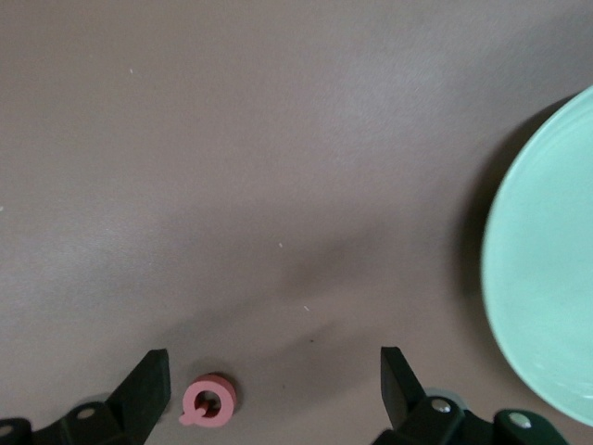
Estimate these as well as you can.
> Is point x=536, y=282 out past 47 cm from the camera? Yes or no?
No.
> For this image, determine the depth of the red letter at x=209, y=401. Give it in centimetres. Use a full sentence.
The depth of the red letter at x=209, y=401 is 23.2 cm.
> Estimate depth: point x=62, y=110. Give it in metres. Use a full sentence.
Point x=62, y=110 sits 0.212 m from the camera.
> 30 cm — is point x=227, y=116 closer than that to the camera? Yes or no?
Yes.
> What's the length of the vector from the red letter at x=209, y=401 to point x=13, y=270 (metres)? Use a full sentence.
distance from the red letter at x=209, y=401 to point x=13, y=270 is roughly 0.152 m
